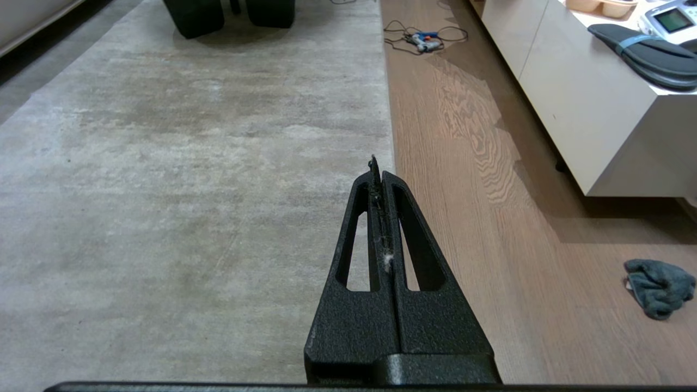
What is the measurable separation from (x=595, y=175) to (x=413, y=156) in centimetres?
50.4

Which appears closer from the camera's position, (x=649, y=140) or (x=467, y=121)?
(x=649, y=140)

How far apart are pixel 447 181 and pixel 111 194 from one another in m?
1.007

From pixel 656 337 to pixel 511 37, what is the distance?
1.055 metres

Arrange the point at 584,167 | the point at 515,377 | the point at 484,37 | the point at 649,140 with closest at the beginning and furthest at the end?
1. the point at 515,377
2. the point at 649,140
3. the point at 584,167
4. the point at 484,37

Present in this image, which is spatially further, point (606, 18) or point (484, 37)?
point (484, 37)

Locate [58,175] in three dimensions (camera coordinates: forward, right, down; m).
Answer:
(1.093, -0.900, -0.075)

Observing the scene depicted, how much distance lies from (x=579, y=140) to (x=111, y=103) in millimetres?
1594

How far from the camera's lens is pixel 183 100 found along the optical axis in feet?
4.483

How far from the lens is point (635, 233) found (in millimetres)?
933

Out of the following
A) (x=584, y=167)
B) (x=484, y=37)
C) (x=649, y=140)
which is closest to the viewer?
(x=649, y=140)

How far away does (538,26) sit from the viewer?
1.095 m

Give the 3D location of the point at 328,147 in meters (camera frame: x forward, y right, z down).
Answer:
(1.180, -0.061, -0.172)

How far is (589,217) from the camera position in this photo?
976 millimetres

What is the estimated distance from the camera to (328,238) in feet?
3.041

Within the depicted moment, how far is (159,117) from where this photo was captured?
4.248 feet

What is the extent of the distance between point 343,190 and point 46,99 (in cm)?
128.4

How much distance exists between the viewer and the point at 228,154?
1.158 metres

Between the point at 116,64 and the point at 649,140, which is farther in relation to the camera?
the point at 116,64

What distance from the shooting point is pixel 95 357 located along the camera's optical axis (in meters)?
0.737

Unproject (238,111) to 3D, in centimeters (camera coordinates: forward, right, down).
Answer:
(132.4, -40.5, -33.0)

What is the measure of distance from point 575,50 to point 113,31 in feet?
6.707

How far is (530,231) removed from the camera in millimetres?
943
